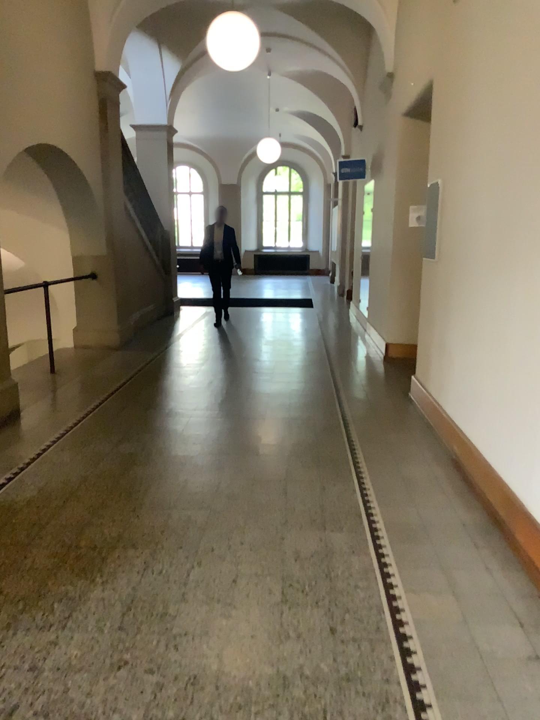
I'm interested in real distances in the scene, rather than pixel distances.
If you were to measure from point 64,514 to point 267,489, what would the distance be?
1113 millimetres

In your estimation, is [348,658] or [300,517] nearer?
[348,658]

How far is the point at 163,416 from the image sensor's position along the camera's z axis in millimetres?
4809

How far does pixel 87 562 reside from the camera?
2.66 m

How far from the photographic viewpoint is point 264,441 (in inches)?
168

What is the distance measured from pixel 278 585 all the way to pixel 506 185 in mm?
2239

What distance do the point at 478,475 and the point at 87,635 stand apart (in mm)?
2181

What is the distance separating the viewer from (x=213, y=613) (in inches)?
91.3

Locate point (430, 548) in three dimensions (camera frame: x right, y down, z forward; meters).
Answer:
(0.76, 0.93, 2.81)

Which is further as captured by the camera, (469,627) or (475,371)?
(475,371)

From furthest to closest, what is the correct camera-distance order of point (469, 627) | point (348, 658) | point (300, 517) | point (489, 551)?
point (300, 517)
point (489, 551)
point (469, 627)
point (348, 658)

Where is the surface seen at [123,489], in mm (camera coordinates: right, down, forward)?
(-837, 793, 3441)

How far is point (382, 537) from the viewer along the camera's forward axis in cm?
290

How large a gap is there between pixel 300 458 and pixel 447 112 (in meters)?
2.73

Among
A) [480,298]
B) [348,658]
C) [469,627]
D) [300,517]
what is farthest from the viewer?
[480,298]

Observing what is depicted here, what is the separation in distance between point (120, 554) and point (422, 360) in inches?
121

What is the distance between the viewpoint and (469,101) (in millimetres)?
3734

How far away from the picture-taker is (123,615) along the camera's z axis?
7.53 feet

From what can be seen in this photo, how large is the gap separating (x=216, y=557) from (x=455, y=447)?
6.09 feet

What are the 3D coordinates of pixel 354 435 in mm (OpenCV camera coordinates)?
(633, 621, 4414)

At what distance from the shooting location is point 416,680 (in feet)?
6.45

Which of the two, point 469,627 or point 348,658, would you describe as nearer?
point 348,658

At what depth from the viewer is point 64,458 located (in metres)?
3.93
